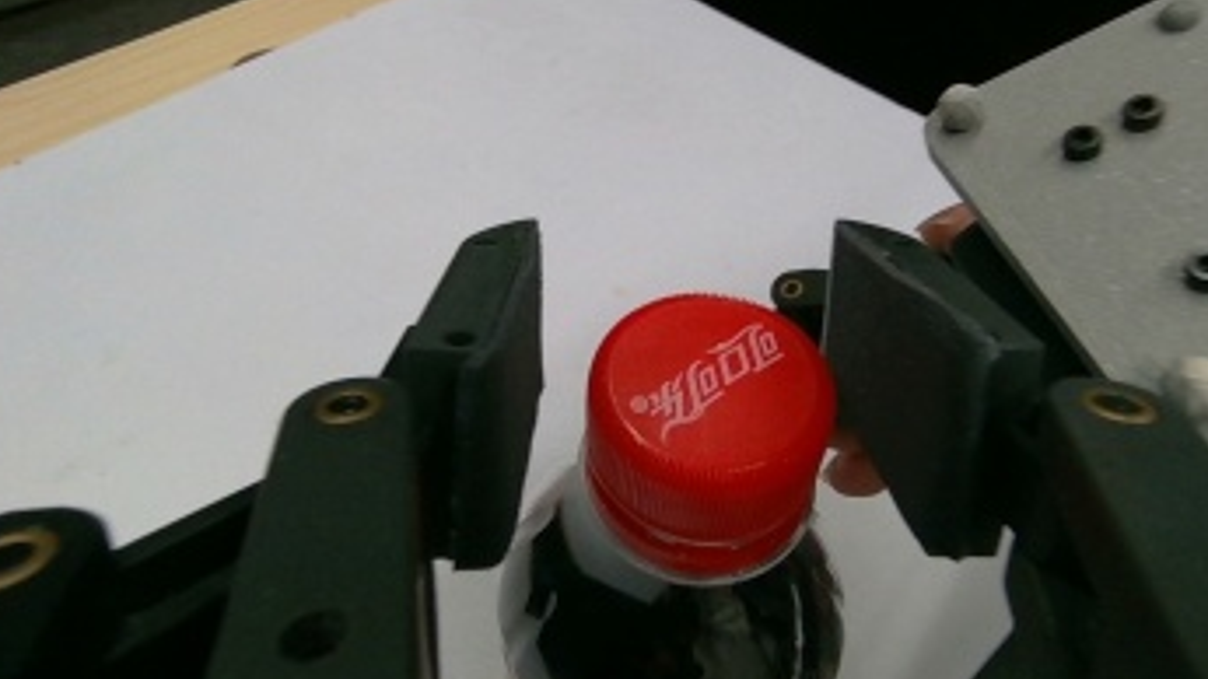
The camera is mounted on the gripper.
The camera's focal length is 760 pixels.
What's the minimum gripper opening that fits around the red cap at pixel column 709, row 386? It measures about 0.030 meters.
